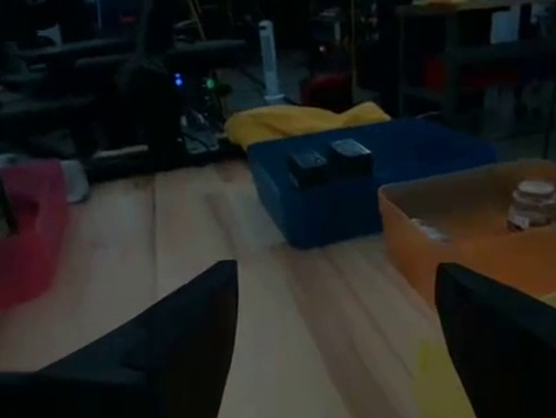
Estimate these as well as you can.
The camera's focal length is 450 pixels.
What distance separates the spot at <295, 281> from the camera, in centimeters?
39.8 centimeters.
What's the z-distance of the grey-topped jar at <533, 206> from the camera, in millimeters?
388 millimeters.
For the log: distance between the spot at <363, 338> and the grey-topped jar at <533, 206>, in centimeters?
20.5 centimeters.
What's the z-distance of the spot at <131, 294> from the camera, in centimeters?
40.4 centimeters.
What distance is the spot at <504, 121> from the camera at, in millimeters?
3547 millimeters.
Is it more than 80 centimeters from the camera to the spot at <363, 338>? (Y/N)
N.
